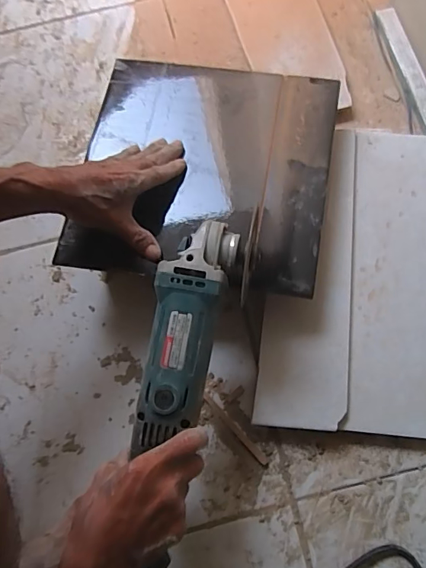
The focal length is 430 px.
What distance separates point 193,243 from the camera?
41.2cm

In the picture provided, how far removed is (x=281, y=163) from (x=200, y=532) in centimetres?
43.9

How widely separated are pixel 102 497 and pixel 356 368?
29.9 cm

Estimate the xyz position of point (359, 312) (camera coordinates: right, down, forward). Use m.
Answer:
(0.181, 0.037, 0.500)

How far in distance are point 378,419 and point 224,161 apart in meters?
0.356

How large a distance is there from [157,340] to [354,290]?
0.256 m

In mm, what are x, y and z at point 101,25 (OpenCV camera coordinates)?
(-174, -419, 773)

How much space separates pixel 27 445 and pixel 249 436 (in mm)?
270

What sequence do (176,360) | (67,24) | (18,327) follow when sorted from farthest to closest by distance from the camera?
1. (67,24)
2. (18,327)
3. (176,360)

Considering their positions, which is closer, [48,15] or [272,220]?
[272,220]

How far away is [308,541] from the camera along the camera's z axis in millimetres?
442

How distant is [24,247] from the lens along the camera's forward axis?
63.3 centimetres

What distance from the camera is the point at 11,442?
535mm

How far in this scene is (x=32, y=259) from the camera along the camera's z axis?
623mm

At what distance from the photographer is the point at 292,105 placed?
1.816ft

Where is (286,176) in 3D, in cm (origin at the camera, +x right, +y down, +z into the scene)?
(9.2, -12.4, 51.5)

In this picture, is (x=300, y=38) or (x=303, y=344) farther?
(x=300, y=38)

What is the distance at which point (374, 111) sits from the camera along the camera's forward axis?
2.066 feet

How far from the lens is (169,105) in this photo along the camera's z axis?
0.570 m

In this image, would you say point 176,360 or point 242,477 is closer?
point 176,360

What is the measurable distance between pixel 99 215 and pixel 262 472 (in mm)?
335

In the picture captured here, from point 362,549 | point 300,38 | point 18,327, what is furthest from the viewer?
point 300,38

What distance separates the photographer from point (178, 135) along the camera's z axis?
0.551 m
